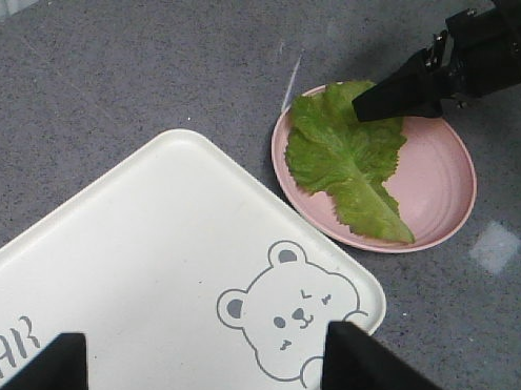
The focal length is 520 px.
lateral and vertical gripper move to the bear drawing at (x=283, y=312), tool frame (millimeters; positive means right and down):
+73, +155
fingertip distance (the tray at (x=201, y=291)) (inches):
12.7
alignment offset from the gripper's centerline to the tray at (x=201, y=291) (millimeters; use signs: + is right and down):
+3, +139
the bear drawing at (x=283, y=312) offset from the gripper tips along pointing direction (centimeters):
28.2
